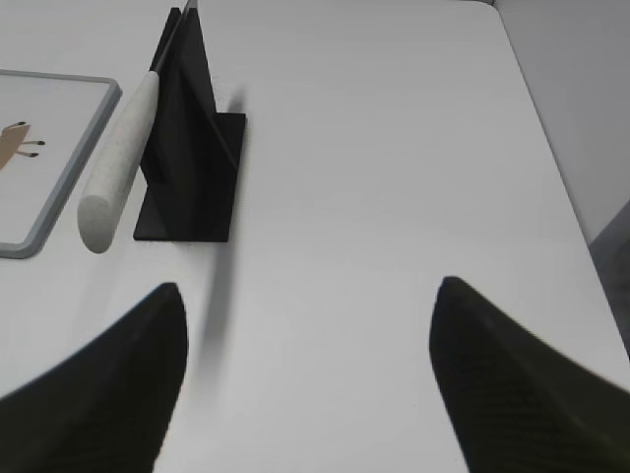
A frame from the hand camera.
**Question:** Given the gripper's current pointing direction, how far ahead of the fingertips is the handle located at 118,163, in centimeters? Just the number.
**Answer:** 15.3

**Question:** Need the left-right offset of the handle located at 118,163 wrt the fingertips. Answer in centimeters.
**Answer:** left by 10.1

